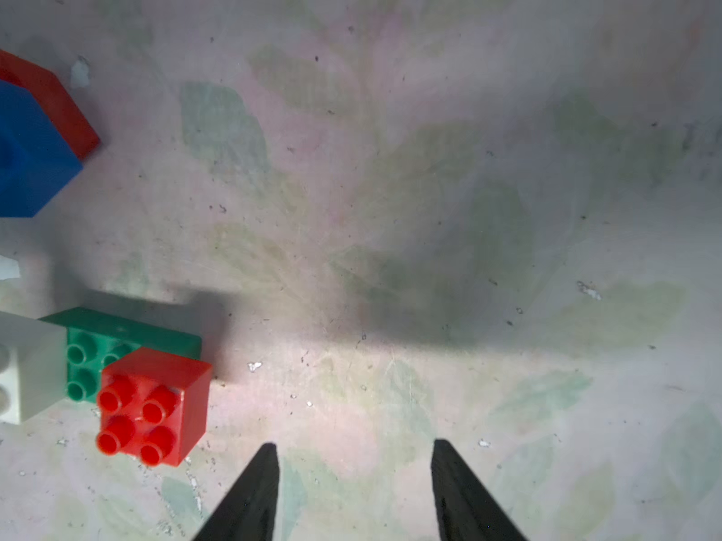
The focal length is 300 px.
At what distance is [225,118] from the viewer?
0.13 meters

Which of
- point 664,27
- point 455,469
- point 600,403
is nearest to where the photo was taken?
point 455,469

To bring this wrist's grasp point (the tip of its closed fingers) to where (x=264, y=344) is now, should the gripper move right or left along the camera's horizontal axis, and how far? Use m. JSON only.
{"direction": "left", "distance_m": 0.042}

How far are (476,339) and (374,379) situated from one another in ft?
0.16

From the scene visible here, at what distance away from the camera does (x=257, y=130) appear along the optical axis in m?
0.13

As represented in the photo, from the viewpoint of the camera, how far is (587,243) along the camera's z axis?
0.13 meters

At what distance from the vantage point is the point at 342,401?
0.14 meters

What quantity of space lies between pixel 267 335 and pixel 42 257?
115 millimetres

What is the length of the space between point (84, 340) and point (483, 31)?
197 mm

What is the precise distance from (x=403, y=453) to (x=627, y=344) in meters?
0.11

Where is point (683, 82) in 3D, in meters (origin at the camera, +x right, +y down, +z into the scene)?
(0.117, -0.064, 0.118)

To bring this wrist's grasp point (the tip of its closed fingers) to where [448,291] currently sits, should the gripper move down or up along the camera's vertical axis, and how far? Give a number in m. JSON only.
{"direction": "up", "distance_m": 0.044}

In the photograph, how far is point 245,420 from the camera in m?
0.15

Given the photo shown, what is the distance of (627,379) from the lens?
136mm

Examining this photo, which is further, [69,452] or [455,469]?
[69,452]

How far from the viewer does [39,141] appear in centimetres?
10.1

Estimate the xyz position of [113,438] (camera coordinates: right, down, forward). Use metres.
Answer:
(-0.092, 0.058, 0.107)

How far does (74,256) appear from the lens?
0.457 ft

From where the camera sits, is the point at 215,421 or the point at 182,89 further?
the point at 215,421

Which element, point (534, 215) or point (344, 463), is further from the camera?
point (344, 463)

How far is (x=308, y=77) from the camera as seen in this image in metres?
0.12

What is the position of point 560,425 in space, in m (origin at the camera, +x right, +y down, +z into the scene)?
(0.090, 0.066, 0.141)

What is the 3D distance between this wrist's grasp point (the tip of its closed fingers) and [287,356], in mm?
59

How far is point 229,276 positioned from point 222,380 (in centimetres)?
4.9

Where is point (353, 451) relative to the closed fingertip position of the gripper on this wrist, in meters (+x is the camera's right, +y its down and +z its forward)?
(0.000, 0.030, 0.054)

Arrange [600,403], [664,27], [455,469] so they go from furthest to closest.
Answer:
[600,403]
[664,27]
[455,469]

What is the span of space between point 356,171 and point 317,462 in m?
0.13
